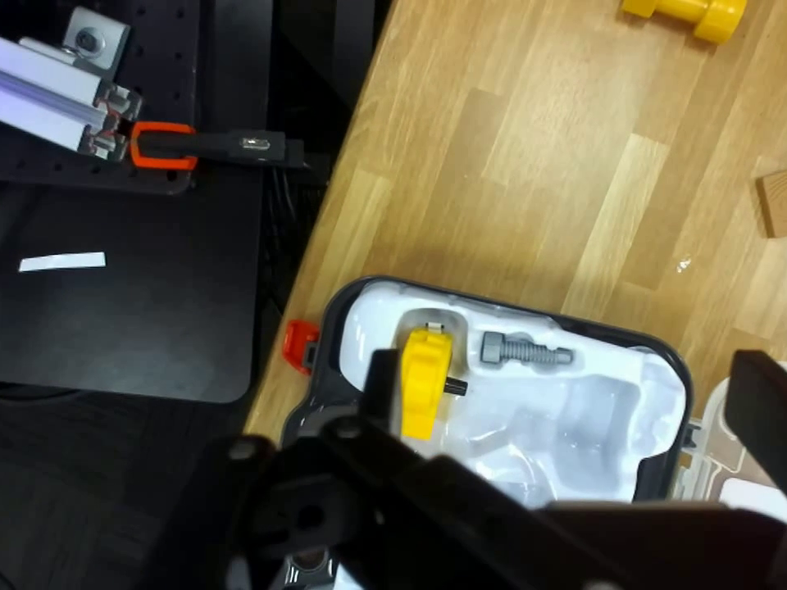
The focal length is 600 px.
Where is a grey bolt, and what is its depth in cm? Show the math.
Position in the image: (528, 351)
Edge pixels: (480, 348), (569, 349)
Span in pixels = sqrt((569 - 480)^2 + (349 - 348)^2) = 89 px
Actual span: about 5.2 cm
Distance from the camera = focal length * actual span / span in pixels = 600 * 5.2 / 89 = 35.1 cm
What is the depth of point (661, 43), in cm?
37.8
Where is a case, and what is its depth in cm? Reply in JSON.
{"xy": [608, 334], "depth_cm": 35.0}
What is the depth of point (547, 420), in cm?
37.6
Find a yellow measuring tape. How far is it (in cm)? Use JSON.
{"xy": [425, 381], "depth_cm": 34.0}
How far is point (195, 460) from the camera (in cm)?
116.9
